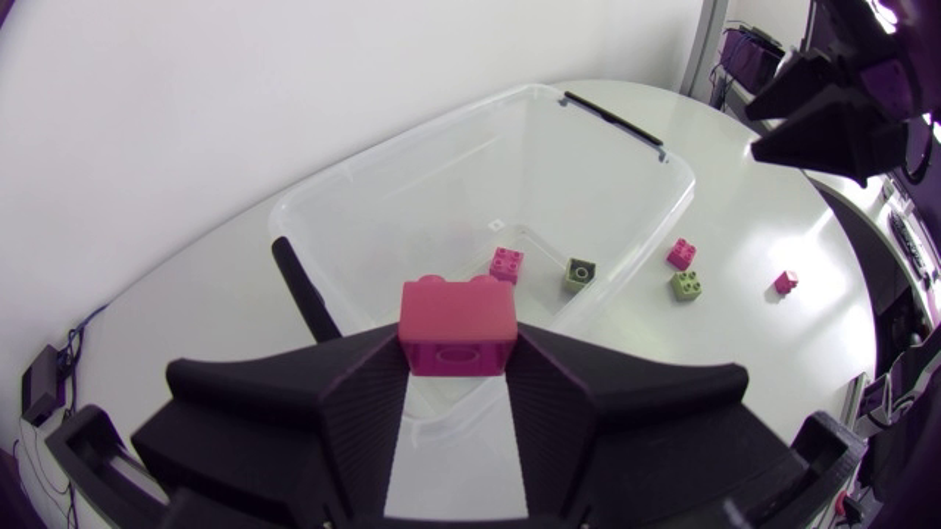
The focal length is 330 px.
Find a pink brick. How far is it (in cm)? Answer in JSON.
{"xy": [459, 315], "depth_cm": 9.2}
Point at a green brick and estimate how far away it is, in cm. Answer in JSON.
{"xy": [687, 288], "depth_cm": 32.0}
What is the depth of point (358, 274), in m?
0.286
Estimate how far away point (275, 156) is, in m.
0.459
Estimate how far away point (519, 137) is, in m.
0.330
